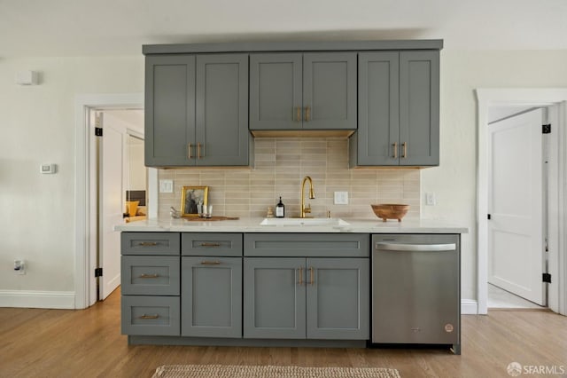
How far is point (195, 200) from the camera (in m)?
3.068
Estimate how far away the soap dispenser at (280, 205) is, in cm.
294.9
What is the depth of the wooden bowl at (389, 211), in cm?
259.9
